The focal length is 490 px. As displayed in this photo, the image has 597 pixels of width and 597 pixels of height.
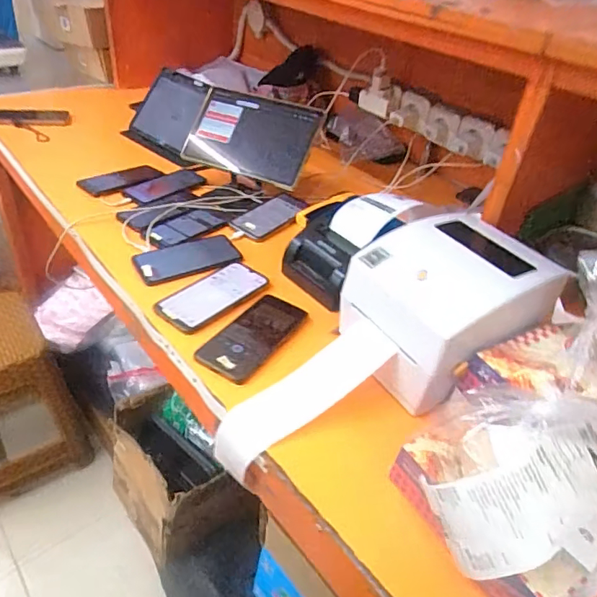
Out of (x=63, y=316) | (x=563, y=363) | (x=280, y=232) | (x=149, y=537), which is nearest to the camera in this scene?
(x=563, y=363)

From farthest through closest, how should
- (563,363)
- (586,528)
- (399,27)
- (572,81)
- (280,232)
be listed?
(280,232) → (399,27) → (572,81) → (563,363) → (586,528)

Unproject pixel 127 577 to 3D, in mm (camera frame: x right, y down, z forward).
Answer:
(-420, 688, 1200)

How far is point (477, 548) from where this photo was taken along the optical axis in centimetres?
38.6

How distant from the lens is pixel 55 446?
1337 millimetres

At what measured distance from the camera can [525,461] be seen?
1.234ft

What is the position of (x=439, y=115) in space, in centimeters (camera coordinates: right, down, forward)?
(30.7, -39.8, 106.2)

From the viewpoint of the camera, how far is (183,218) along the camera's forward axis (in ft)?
2.919

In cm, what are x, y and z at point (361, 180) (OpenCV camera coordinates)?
(14.8, -27.6, 114.3)

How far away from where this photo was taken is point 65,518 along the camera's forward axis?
1295mm

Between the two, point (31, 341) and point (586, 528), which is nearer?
point (586, 528)

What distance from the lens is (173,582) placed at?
1.034 meters

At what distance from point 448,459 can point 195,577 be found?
78.6 centimetres

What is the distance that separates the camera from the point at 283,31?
1430 mm

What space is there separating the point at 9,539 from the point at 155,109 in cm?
116.4

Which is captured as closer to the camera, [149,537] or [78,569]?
[149,537]

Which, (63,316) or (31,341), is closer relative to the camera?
(31,341)

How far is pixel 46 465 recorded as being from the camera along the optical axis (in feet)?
4.352

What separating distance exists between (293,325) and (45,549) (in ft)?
3.396

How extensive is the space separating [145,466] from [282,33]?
123.4 cm

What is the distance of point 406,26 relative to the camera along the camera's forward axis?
64.2cm

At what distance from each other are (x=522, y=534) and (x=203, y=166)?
913 millimetres

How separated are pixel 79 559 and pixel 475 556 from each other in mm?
1182
